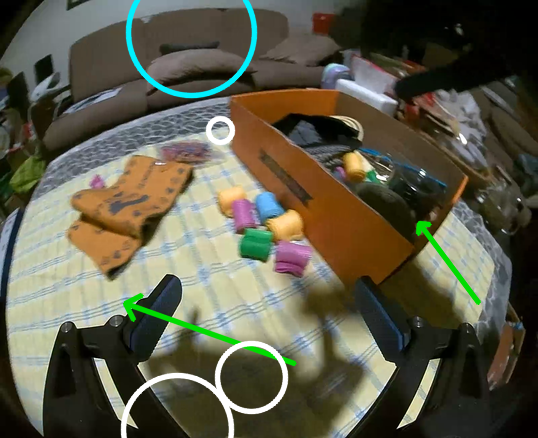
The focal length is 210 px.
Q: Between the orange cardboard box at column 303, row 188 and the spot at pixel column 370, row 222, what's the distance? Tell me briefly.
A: They're about 7.7 centimeters apart.
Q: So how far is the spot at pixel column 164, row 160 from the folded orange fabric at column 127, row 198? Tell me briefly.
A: I get 8.3 centimeters.
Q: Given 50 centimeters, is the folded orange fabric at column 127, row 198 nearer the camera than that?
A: Yep
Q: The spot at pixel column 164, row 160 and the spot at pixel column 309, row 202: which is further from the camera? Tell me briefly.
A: It's the spot at pixel column 164, row 160.
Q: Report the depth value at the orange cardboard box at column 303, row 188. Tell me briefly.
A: Roughly 19.2 centimeters from the viewpoint.
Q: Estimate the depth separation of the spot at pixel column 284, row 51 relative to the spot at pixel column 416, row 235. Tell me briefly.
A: It's 98.5 centimeters farther away.
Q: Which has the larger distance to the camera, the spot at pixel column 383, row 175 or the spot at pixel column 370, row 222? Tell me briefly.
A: The spot at pixel column 383, row 175 sits farther back.
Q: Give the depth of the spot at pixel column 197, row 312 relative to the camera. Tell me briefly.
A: 15.9 centimeters.
